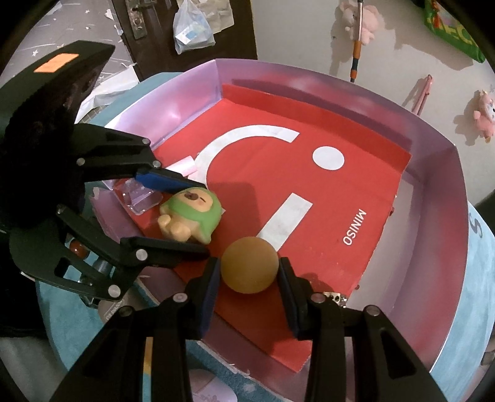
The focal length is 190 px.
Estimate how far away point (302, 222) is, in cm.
14.4
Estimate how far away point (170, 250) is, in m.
0.11
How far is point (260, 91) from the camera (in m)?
0.20
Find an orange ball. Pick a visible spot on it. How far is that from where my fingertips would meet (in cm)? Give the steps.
Where the fingertips would meet: pixel (249, 266), depth ≈ 12.9 cm
Orange ball: pixel (249, 264), depth ≈ 11.7 cm
Ahead = object depth − fingertip depth = 11.7 − 12.9 = -1.2 cm
Right of the fingertips ≈ 0.0 cm
Down from the fingertips ≈ -0.5 cm
Straight-line distance = √(ahead² + right² + down²) = √((-1.2)² + 0.0² + (-0.5)²) = 1.3 cm
